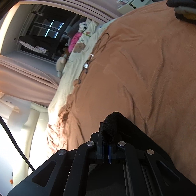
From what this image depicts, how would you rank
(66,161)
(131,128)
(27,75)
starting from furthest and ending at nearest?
(27,75) → (131,128) → (66,161)

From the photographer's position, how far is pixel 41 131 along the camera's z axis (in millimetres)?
1300

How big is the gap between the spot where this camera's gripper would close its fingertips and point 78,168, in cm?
8.3

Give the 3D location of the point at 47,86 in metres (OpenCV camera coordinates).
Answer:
(-0.869, -0.191, 1.463)

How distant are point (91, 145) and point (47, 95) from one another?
1.780m

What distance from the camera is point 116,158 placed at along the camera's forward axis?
64 millimetres

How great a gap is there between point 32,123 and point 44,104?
46.0 cm

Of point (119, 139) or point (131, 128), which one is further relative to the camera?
point (131, 128)

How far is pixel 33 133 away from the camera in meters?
1.214

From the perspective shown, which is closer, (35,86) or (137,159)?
(137,159)

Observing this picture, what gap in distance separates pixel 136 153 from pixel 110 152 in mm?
22

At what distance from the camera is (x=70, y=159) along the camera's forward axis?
0.064 meters

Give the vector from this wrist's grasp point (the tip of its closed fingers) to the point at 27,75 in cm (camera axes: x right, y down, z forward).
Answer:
(-121.0, -42.7, 110.9)

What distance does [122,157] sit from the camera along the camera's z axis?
0.063 m

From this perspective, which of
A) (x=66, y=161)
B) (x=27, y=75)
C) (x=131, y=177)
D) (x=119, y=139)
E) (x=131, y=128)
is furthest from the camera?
(x=27, y=75)

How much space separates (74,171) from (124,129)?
94 millimetres

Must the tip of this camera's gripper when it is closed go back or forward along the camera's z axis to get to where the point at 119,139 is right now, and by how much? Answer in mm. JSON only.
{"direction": "back", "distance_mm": 41}

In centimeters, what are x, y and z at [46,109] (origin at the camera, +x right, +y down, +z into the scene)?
(-103.1, 21.6, 170.2)

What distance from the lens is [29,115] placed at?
4.660 feet

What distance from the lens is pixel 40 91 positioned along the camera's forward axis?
4.937ft

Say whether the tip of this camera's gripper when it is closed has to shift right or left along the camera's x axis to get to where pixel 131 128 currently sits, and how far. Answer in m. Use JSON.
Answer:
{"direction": "right", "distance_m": 0.035}

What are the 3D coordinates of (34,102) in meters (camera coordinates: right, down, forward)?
(-1.323, 0.083, 1.641)

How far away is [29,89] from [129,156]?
1.891 m

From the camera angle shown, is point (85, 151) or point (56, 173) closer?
point (56, 173)

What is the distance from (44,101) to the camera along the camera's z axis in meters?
1.630

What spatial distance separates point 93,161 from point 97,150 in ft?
0.034

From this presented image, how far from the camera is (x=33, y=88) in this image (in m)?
1.423
